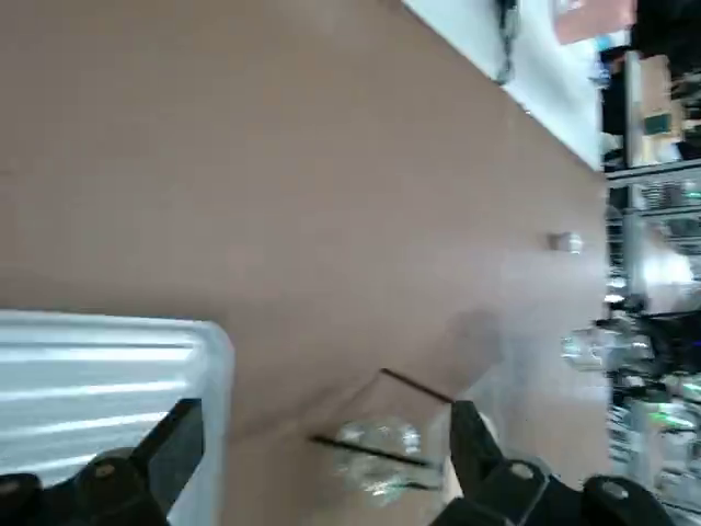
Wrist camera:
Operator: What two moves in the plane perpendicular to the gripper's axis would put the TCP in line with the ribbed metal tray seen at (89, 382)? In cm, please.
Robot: Aligning the claw with the ribbed metal tray seen at (89, 382) in the gripper frame takes 15.1 centimetres left and 3.0 centimetres down.
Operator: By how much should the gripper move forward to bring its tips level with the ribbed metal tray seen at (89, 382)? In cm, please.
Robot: 9.1 centimetres or so.
